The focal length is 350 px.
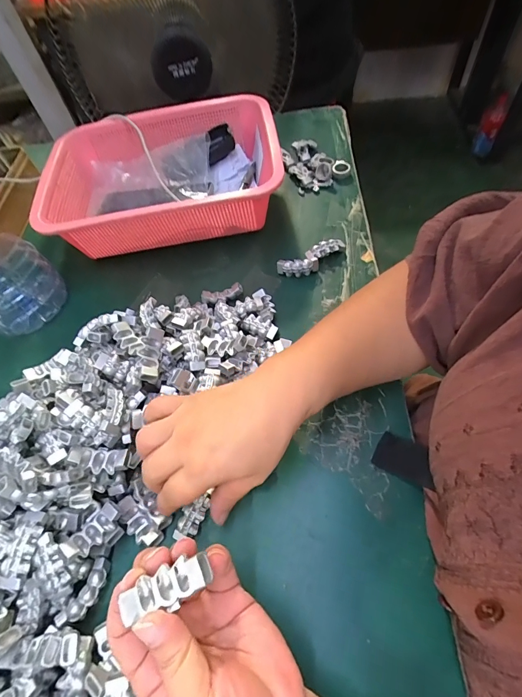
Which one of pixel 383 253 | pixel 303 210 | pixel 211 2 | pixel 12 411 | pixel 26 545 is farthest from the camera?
pixel 383 253

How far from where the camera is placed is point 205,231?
17.64 inches

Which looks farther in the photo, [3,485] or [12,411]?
[12,411]

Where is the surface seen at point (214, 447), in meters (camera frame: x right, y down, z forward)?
(-0.031, 0.066, 0.234)

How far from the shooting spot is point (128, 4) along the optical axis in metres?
0.484

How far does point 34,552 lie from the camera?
25.3cm

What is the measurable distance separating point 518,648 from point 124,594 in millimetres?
181

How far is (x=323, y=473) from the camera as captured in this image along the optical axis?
1.009 feet

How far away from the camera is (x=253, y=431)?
0.239m

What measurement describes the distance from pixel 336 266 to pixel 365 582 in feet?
1.047

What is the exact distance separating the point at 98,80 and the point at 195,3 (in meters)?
0.237

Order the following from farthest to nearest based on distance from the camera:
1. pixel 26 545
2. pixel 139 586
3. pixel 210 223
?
1. pixel 210 223
2. pixel 26 545
3. pixel 139 586

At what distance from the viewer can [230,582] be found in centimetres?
21.7

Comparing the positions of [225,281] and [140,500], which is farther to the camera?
[225,281]

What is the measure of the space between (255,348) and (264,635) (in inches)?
8.40

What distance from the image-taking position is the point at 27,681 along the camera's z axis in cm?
23.4

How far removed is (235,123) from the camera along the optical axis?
1.680 ft

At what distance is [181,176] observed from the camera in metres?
0.465

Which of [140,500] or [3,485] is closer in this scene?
[3,485]

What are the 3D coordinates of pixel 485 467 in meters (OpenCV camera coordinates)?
(0.123, 0.065, 0.192)

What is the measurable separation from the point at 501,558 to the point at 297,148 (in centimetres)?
53.4

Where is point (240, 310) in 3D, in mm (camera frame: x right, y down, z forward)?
(-22, -42, 386)

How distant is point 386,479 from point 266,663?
160 mm
